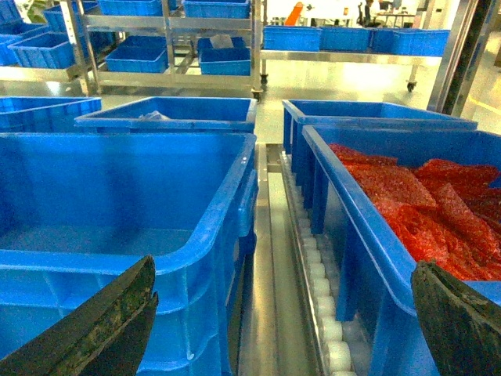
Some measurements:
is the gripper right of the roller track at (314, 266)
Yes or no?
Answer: no
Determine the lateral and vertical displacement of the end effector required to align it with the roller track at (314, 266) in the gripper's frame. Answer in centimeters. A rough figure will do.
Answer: right 8 centimeters, down 27 centimeters
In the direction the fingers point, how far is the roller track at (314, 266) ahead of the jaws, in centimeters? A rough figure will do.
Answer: 28 centimeters
